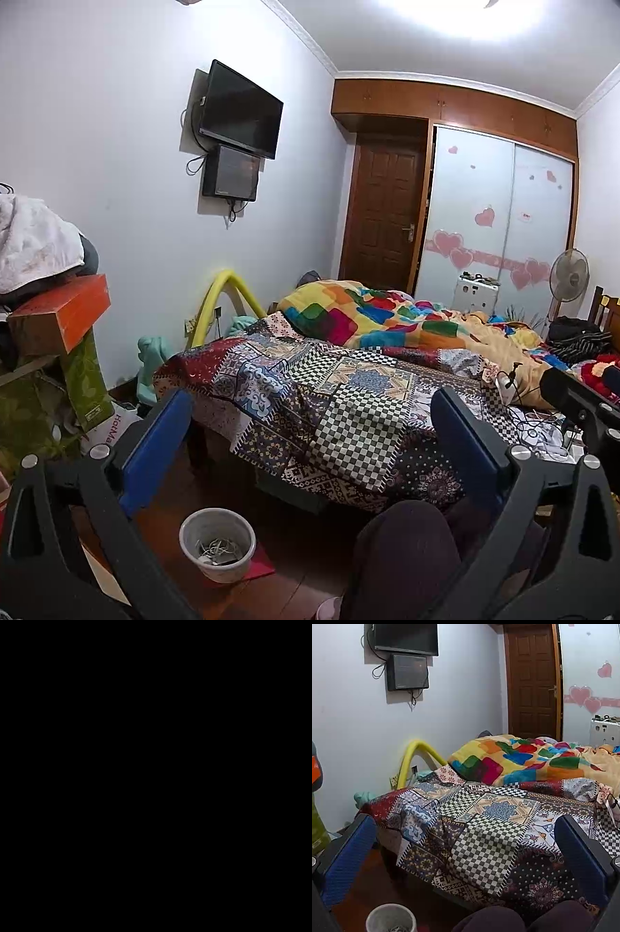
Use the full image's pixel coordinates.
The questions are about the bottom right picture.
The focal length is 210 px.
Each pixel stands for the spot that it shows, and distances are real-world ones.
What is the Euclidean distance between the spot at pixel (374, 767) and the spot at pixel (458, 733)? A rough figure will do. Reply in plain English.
Straight-line distance, the spot at pixel (374, 767) to the spot at pixel (458, 733): 1.1 m.
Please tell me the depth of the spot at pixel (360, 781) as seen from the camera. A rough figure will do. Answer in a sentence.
The distance from the camera to the spot at pixel (360, 781) comes out to 1.4 m.
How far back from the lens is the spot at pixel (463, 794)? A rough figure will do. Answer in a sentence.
From the lens, the spot at pixel (463, 794) is about 0.9 m away.
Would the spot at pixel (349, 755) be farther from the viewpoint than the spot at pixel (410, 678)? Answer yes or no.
No.
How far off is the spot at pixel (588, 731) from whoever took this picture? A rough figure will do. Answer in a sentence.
Relative to the camera, the spot at pixel (588, 731) sits at a depth of 2.2 m.
